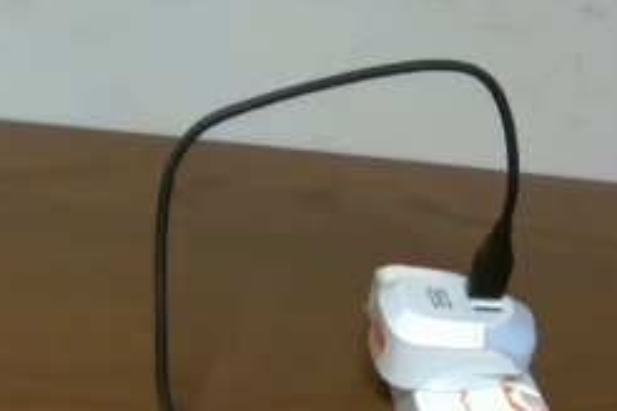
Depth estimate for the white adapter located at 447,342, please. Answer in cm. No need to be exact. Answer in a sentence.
The white adapter located at 447,342 lies at roughly 35 cm from the camera.
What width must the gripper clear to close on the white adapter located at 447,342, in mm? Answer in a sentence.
Edge to edge, the white adapter located at 447,342 spans 73 mm.
